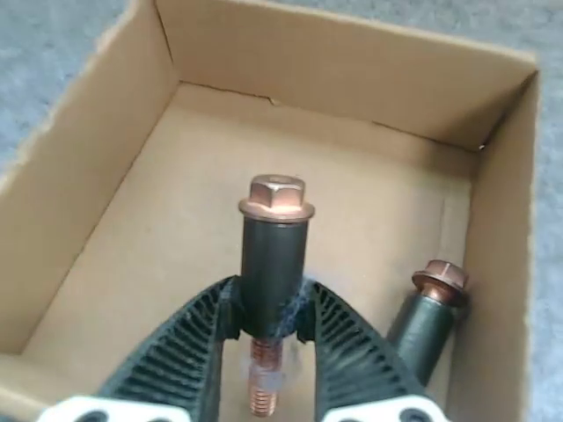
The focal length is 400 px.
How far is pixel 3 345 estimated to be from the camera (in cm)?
12.5

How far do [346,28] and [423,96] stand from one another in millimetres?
41

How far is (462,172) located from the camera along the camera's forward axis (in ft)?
0.56

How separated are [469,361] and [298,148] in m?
0.11

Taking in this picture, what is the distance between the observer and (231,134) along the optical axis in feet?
0.60

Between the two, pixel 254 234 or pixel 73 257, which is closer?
pixel 254 234

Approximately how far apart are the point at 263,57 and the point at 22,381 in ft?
0.46

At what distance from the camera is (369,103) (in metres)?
0.17

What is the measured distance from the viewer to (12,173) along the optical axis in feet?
0.38

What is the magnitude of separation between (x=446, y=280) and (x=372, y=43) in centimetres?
8.9

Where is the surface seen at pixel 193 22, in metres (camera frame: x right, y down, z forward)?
(-0.040, -0.077, 0.162)

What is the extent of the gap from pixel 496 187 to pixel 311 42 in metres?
0.09

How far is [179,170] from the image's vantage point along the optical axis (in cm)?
17.3

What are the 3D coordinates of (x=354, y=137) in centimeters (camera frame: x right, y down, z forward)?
(2.9, -3.4, 18.1)

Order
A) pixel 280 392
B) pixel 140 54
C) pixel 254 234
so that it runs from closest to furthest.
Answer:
pixel 254 234 → pixel 280 392 → pixel 140 54

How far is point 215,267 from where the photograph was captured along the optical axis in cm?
15.3

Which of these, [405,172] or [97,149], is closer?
[97,149]

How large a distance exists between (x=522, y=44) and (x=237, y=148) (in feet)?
0.52

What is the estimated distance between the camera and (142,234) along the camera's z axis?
0.523 ft

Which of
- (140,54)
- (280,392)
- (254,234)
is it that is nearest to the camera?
(254,234)

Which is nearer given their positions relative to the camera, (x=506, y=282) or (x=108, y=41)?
(x=506, y=282)

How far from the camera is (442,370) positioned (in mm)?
136

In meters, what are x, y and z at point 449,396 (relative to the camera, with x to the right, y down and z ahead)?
(0.053, 0.062, 0.132)
